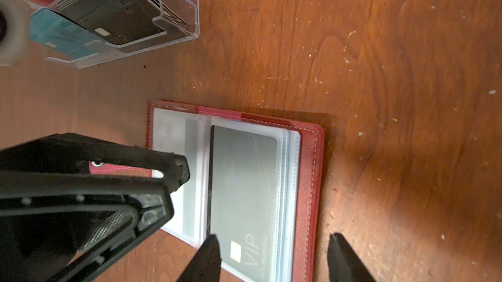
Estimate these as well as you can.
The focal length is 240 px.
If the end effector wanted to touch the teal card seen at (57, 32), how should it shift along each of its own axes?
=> left 19.5cm; up 4.9cm; forward 16.7cm
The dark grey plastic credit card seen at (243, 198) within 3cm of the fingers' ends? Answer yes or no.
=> no
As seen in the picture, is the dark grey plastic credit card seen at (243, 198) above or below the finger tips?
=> above
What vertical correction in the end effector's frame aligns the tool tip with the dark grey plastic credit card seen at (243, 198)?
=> down 2.8cm
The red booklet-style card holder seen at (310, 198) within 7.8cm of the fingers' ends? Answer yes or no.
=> yes
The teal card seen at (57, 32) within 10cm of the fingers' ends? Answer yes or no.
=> no
